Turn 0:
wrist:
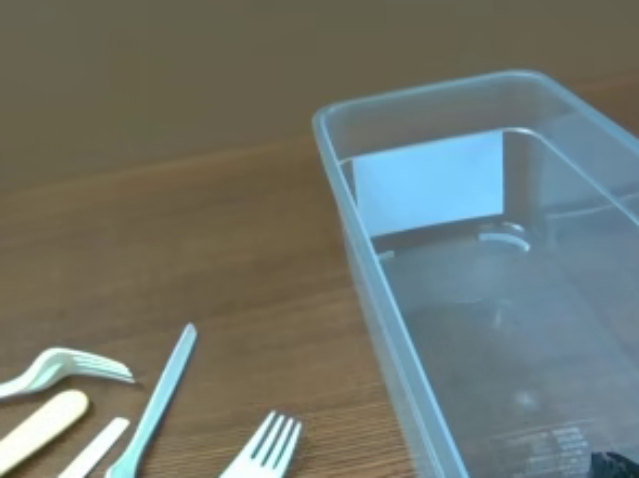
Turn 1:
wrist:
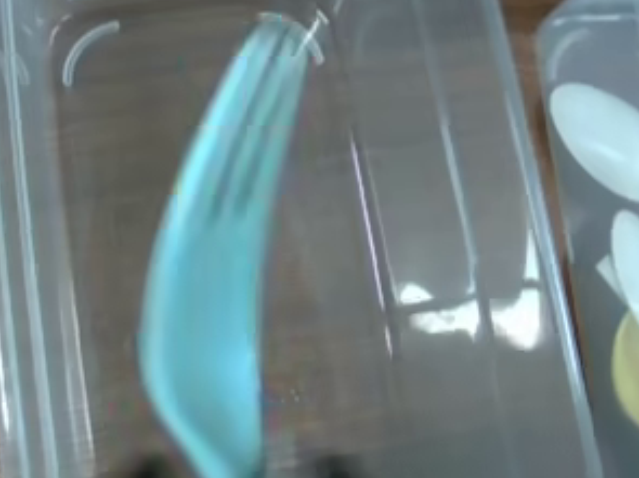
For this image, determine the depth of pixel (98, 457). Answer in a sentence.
Looking through the camera, pixel (98, 457) is about 0.235 m away.

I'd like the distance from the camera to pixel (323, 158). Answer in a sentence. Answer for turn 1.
The distance between the lens and pixel (323, 158) is 0.272 m.

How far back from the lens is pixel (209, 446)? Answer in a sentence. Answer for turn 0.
The distance between the lens and pixel (209, 446) is 0.327 m.

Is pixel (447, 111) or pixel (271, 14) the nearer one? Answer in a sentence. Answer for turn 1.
Comparing pixel (447, 111) and pixel (271, 14), the smaller distance from the camera belongs to pixel (447, 111).

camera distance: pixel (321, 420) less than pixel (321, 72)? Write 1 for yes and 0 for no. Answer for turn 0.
1

